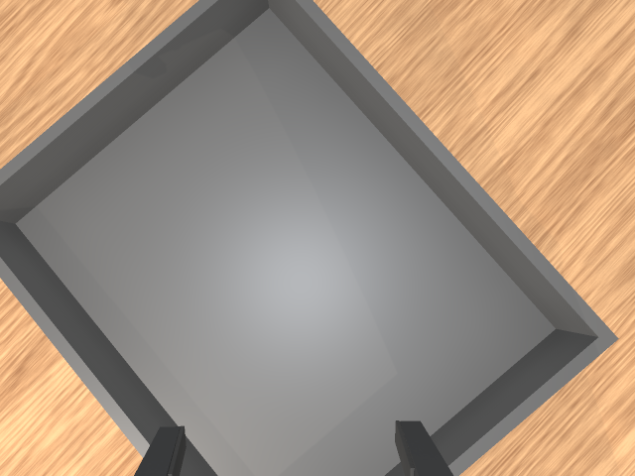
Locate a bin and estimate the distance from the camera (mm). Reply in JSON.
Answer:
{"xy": [277, 257], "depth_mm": 397}

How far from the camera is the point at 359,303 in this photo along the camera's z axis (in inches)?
15.56

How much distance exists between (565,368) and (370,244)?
134mm

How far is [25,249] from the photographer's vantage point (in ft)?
1.246

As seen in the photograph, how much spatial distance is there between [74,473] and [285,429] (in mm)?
142

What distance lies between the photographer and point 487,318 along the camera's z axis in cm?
39.5

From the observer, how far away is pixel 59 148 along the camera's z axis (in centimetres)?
35.6

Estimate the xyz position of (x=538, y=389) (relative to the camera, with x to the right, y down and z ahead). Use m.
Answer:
(0.119, 0.082, 0.335)

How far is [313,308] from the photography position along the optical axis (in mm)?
395

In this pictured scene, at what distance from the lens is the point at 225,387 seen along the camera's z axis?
0.391m

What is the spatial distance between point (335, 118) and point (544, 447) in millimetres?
250

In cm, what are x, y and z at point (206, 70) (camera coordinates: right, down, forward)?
(-7.5, -11.3, 40.6)

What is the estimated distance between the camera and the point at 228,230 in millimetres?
398

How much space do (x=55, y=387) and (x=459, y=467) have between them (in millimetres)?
260

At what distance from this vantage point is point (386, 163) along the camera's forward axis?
0.402 m
